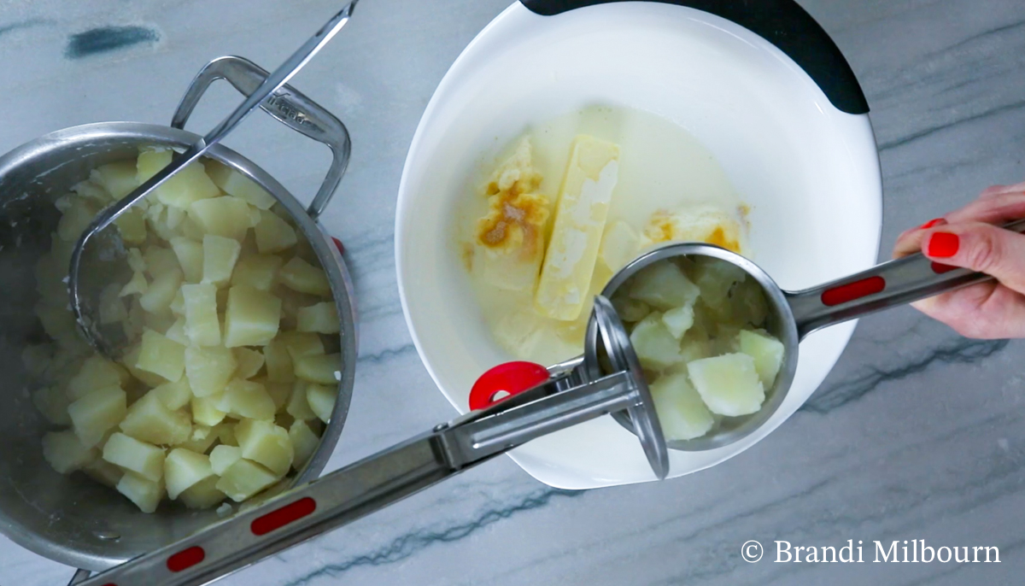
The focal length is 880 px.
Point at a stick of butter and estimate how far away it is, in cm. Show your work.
Position in the image: (577, 229)
Edges: (557, 319), (600, 138)
Size in the image = √((600 - 557)² + (319 - 138)²) = 186 px
Actual size ≈ 12.1 cm
Distance from the camera = focal length · actual size / size in the image = 880 · 12.1 / 186 = 57.2 cm
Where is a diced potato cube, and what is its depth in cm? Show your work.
Position in the image: (728, 384)
Edges: (688, 364), (763, 401)
Size in the image = √((763 - 688)² + (401 - 364)²) = 84 px
Actual size ≈ 4.5 cm
Distance from the camera = focal length · actual size / size in the image = 880 · 4.5 / 84 = 47.1 cm
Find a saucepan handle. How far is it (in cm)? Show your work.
Position in the image: (282, 111)
Edges: (204, 67), (348, 162)
Size in the image = √((348 - 204)² + (162 - 67)²) = 173 px
Actual size ≈ 9.4 cm
Distance from the camera = focal length · actual size / size in the image = 880 · 9.4 / 173 = 47.8 cm
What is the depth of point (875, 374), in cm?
60.6
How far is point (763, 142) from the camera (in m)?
0.593
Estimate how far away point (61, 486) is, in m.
0.512
